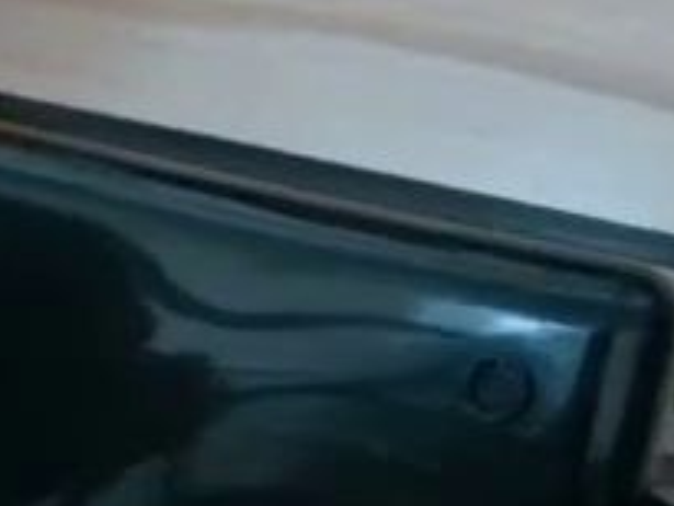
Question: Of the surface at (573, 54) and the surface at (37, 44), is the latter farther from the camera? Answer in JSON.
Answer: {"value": true}

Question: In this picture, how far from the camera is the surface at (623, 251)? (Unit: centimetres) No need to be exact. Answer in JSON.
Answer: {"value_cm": 14}

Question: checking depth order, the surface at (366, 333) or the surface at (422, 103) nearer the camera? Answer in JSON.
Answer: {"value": "surface at (366, 333)"}

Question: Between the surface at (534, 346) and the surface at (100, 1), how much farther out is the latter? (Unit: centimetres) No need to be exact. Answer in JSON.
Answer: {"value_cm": 6}

